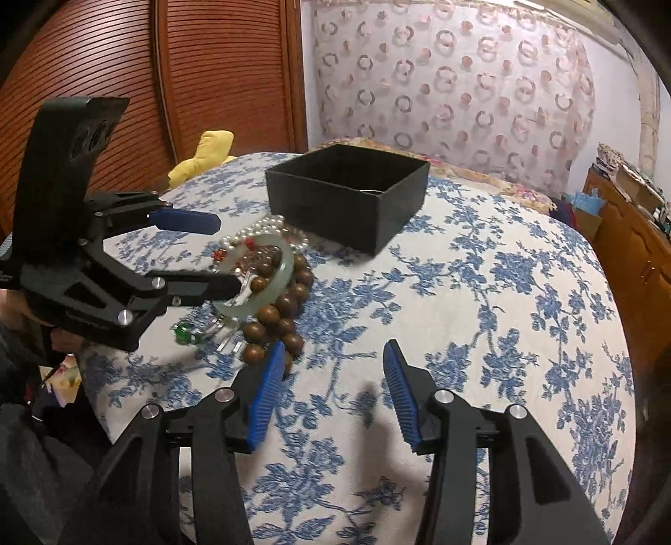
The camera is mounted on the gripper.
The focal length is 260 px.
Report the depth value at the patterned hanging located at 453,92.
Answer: 54.5 inches.
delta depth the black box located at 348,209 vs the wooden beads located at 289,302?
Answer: 1.7 inches.
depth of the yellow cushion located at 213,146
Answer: 23.8 inches.
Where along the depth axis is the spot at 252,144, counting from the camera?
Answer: 41.6 inches.
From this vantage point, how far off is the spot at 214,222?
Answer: 7.4 inches.
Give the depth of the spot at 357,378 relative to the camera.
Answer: 5.5 inches.
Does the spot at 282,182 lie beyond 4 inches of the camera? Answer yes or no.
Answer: Yes.
